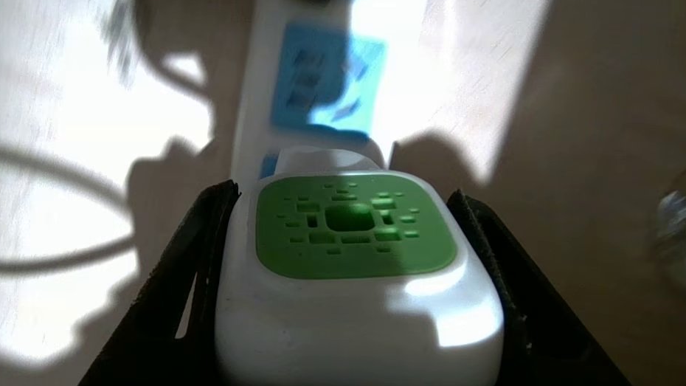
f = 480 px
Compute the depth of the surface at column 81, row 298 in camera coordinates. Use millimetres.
193 mm
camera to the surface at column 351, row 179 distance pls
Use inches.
3.9 in
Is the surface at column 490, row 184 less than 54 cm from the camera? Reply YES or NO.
YES
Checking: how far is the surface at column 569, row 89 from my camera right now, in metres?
0.216 m
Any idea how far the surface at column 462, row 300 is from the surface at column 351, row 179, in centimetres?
3.5 cm
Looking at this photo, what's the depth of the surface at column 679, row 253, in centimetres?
22.6 cm
